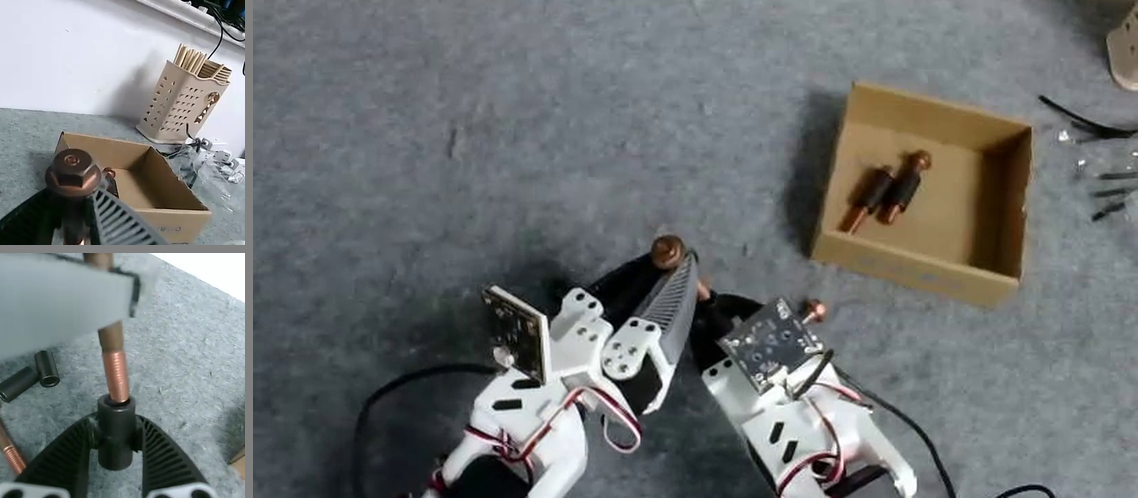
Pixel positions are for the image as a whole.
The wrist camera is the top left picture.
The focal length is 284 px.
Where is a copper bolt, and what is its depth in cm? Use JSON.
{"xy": [72, 174], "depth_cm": 10.8}
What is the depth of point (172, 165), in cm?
52.2
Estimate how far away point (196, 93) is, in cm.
59.1
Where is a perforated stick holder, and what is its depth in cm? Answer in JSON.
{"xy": [186, 98], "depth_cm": 58.4}
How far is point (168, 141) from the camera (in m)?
0.641
